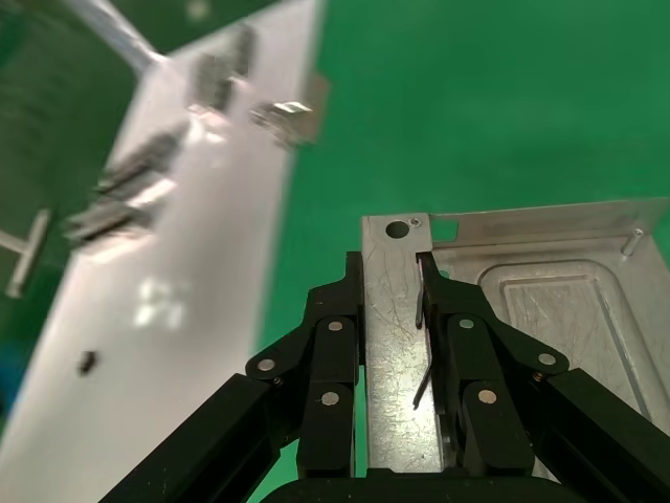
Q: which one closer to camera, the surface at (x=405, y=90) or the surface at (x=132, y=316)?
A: The surface at (x=405, y=90)
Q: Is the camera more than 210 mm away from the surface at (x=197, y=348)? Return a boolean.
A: True
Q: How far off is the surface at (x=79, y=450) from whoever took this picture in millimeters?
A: Roughly 516 mm
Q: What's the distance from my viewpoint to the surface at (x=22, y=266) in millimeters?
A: Roughly 2139 mm
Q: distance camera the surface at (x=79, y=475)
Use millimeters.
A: Roughly 500 mm
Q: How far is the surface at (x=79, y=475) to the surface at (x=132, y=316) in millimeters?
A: Roughly 178 mm
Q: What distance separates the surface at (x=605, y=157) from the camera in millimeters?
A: Roughly 239 mm
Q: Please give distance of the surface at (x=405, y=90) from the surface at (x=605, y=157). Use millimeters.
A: Roughly 160 mm
